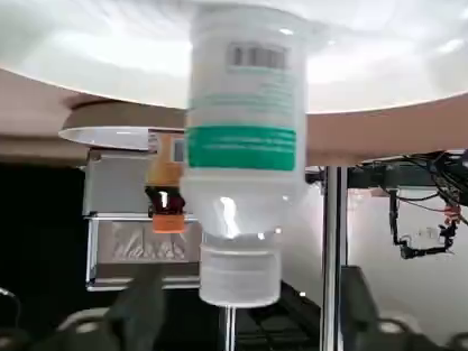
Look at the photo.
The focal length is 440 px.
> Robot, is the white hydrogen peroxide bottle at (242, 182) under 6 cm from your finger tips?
yep
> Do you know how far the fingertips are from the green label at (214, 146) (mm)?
It measures 53 mm.
